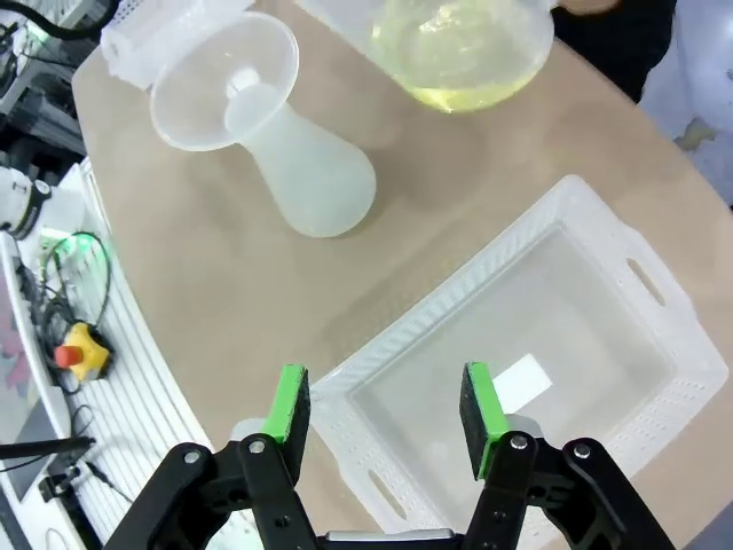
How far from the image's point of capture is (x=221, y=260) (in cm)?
44.8

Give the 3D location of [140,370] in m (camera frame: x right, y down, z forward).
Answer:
(-0.390, 0.152, 0.625)

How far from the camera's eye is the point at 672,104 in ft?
3.660

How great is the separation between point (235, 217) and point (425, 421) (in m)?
0.300

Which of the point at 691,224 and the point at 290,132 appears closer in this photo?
the point at 290,132

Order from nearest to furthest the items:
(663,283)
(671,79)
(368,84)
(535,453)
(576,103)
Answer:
1. (535,453)
2. (663,283)
3. (576,103)
4. (368,84)
5. (671,79)

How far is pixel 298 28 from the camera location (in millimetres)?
484

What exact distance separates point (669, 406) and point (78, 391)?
918mm

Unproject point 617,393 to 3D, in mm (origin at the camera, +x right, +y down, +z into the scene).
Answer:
(228, 103, 323)

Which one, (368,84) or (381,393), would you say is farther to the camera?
(368,84)

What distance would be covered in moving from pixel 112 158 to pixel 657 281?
27.58 inches

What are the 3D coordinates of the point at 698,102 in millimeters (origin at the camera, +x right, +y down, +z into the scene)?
(1230, -668, 1091)

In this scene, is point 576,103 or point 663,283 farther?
point 576,103

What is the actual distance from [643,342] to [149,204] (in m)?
0.595

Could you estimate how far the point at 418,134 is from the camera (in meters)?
0.414

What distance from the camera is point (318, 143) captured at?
0.319m

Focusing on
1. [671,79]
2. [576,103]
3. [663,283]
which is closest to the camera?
[663,283]

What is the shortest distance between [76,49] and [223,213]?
5.777 feet

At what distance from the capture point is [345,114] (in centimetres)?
44.0

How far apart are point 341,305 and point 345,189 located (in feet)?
0.368

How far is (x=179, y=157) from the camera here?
19.47 inches

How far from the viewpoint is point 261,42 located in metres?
0.238

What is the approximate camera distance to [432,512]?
34.7 cm
